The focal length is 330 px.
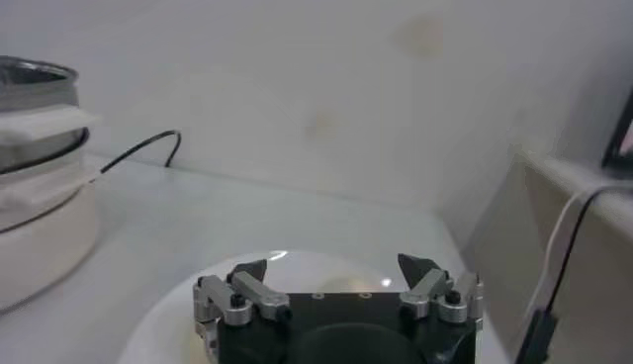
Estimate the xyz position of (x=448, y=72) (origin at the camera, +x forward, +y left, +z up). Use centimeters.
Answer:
(55.1, -22.0, 19.6)

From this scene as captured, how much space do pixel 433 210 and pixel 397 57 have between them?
0.30 meters

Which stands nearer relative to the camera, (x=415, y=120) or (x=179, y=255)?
(x=179, y=255)

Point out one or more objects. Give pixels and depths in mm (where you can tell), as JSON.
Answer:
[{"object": "plate", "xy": [167, 318]}, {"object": "steamer", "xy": [30, 199], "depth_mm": 307}]

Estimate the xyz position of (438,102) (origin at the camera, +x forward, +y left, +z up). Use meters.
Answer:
(0.571, -0.210, 0.151)

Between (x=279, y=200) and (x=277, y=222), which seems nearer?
(x=277, y=222)

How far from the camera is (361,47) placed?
1.822ft

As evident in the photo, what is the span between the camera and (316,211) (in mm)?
678

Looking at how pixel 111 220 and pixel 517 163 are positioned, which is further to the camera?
pixel 517 163

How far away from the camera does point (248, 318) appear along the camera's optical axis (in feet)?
0.47

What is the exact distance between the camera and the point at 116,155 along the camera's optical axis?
706mm

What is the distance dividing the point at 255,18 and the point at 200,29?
10.6 centimetres

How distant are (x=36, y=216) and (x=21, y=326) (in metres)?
0.11

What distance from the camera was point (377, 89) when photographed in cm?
57.8

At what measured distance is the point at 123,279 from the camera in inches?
16.06

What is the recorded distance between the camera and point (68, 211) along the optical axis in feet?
1.23

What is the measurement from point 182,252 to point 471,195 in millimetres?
522

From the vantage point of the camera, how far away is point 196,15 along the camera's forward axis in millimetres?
575
